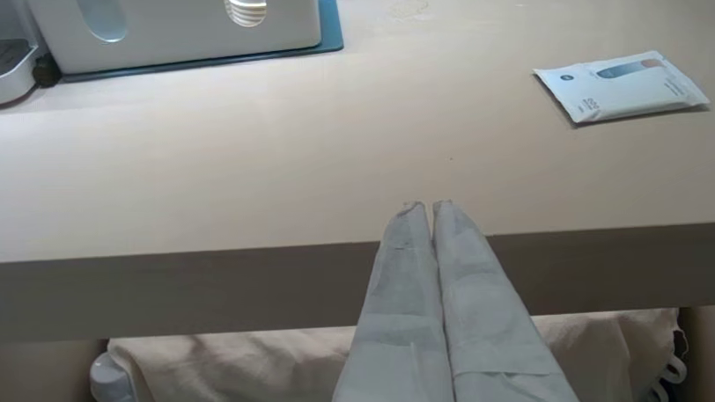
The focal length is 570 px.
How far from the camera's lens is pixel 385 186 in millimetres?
447

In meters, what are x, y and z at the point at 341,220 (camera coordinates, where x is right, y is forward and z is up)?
(-0.012, 0.420, -0.015)

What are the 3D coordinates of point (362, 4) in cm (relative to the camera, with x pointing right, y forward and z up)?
(0.6, 73.0, 24.0)

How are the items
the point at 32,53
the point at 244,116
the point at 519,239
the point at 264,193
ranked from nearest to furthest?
the point at 519,239, the point at 264,193, the point at 244,116, the point at 32,53

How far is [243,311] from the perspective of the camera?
0.452 m

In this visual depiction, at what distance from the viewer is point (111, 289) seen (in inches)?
17.21

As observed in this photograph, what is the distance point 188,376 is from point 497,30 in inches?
22.28

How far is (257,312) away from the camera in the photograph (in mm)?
451

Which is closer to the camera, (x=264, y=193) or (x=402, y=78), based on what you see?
(x=264, y=193)

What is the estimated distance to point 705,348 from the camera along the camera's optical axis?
0.690m

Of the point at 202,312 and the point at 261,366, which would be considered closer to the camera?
the point at 202,312

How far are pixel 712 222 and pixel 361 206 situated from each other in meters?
0.248

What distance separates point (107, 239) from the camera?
0.428 metres

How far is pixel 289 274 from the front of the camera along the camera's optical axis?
0.420 metres

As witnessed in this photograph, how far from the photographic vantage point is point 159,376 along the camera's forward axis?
0.728 metres

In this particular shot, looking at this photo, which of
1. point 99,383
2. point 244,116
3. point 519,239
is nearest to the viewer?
point 519,239

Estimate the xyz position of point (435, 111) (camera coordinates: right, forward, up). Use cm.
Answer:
(7.0, 52.6, 8.1)

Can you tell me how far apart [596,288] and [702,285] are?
0.086m

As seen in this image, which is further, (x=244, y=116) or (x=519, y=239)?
(x=244, y=116)

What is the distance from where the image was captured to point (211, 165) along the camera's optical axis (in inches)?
19.23

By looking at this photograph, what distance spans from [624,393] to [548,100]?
40.3 centimetres

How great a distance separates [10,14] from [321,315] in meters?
0.484

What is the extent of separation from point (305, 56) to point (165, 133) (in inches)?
7.09
